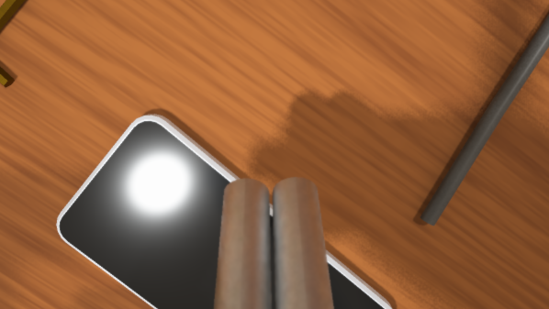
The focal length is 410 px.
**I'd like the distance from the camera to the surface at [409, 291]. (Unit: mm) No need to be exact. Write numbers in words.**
One hundred eighty-six millimetres.

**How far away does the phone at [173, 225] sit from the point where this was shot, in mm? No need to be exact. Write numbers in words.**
One hundred seventy-one millimetres.

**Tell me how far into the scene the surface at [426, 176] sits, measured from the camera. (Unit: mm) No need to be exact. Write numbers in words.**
One hundred seventy-five millimetres.

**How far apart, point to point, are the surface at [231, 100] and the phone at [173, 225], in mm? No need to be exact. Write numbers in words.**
Fifty-eight millimetres.

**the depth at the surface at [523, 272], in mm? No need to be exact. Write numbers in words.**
One hundred eighty-four millimetres.

